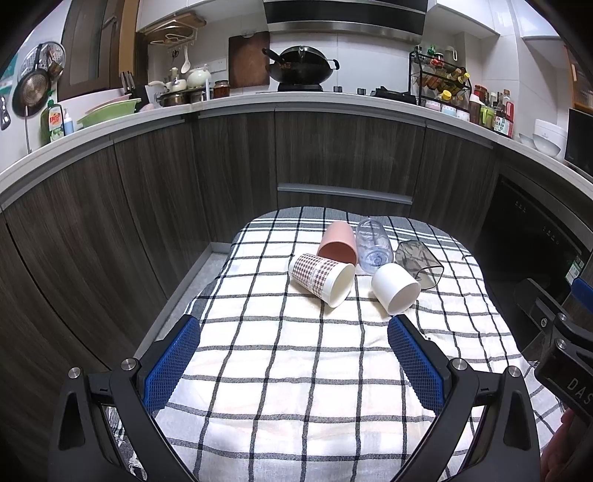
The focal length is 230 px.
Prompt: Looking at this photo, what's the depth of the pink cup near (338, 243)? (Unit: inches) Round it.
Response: around 16 inches

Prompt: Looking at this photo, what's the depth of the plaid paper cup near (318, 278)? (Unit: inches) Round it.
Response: around 13 inches

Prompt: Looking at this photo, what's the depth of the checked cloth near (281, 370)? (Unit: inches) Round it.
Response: around 10 inches

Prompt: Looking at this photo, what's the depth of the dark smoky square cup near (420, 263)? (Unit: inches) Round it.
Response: around 16 inches

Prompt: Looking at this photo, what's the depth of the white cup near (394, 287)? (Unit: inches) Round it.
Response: around 12 inches

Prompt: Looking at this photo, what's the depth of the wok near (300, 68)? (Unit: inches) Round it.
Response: around 30 inches

